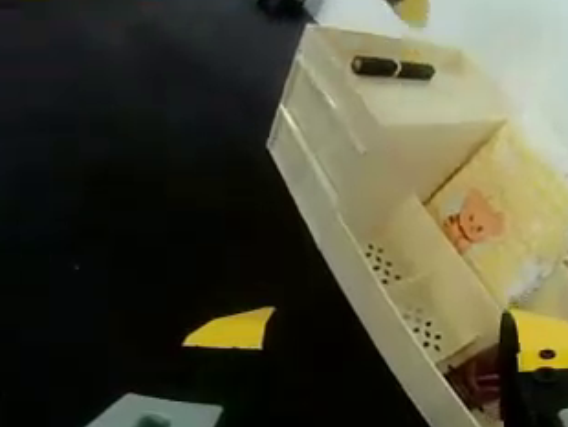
the black table at 92,175 or the cream organizer at 363,127 nearer camera ... cream organizer
point-to-point distance the slim dark cosmetic bottle at 391,70–the black table at 92,175 (cm) ... 30
deeper of the slim dark cosmetic bottle at 391,70 and the spot at pixel 396,400 ... slim dark cosmetic bottle at 391,70
the spot at pixel 273,182 distance from viewpoint (cm) ... 39
the spot at pixel 202,85 distance from viewpoint (cm) ... 46
